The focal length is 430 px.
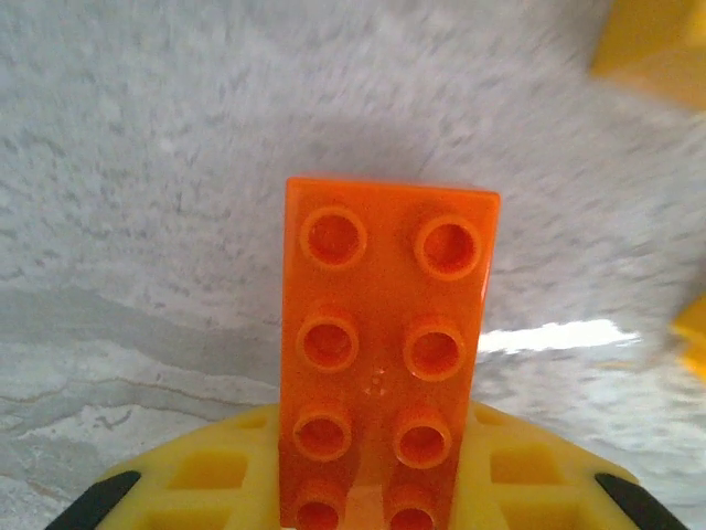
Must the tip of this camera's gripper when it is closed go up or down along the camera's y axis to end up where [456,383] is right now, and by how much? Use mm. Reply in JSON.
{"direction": "up", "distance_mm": 17}

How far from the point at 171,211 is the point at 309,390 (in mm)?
52

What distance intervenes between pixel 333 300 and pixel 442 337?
0.02 meters

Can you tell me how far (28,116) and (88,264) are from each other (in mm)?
32

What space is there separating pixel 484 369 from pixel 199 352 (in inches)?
2.63

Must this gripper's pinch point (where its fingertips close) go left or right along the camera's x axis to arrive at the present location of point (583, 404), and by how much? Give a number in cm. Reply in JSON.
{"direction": "right", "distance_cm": 5.3}

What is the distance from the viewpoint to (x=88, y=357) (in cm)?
10.0

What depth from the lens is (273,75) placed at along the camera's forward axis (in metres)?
0.09

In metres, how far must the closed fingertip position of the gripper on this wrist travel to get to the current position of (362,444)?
0.02

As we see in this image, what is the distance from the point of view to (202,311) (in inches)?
3.85

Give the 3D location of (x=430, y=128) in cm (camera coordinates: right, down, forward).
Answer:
(1.5, -2.9, 9.0)

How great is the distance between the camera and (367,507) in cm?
7.3

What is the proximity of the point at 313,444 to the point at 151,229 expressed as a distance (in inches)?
2.28

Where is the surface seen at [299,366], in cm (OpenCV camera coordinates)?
(-0.9, 1.5, 6.7)

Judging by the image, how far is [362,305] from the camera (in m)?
0.06

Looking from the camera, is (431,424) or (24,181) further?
(24,181)

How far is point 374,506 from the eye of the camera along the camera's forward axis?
0.07 meters

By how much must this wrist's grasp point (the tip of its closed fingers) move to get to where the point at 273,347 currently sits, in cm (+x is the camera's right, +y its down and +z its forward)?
(-2.1, -1.6, 0.7)

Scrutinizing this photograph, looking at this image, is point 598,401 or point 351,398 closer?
point 351,398

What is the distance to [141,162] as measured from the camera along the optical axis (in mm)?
91

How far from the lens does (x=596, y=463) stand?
64 millimetres

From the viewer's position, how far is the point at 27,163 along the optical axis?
90mm

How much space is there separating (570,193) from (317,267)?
0.06 meters

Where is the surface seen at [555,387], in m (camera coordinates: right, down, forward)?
(0.047, 0.029, 0.103)
